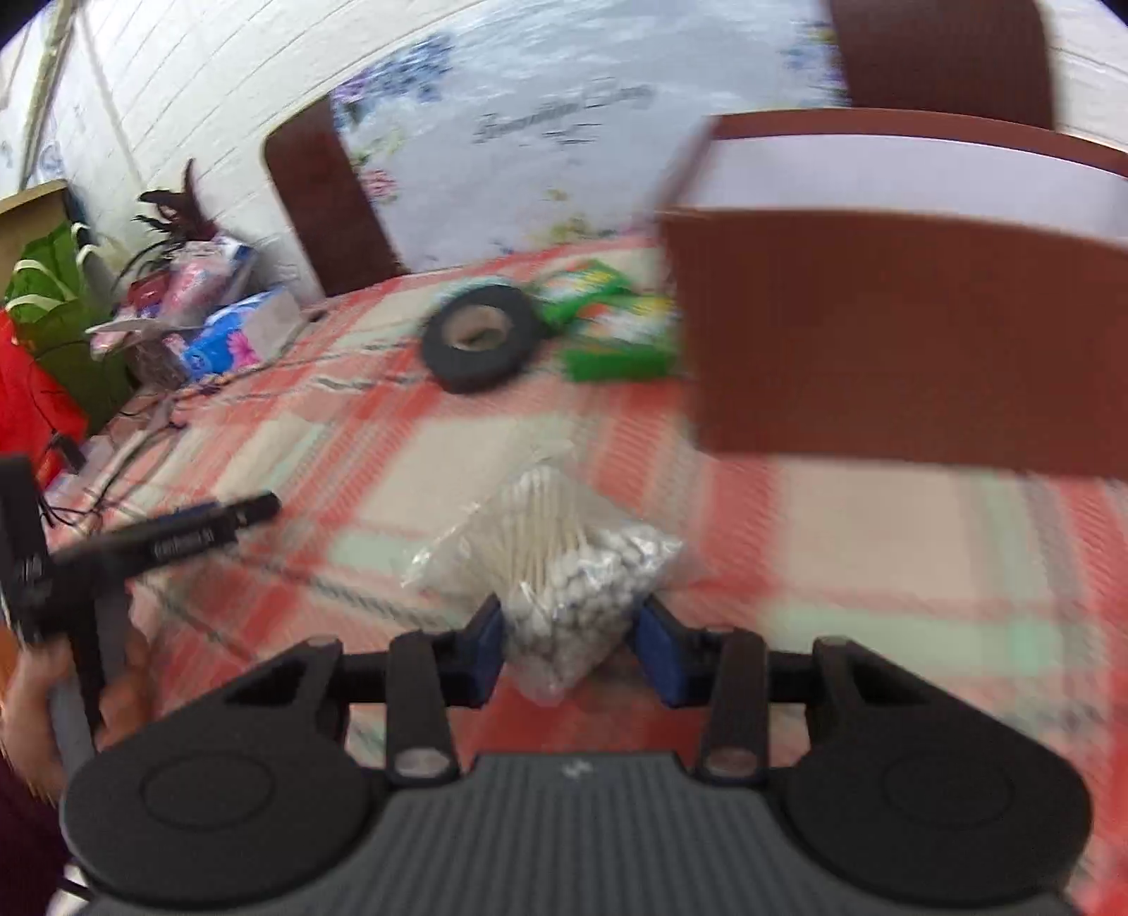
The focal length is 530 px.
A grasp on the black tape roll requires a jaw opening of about 7 cm.
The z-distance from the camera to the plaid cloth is 13 cm.
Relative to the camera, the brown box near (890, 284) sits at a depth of 13 cm.
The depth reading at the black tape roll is 30 cm.
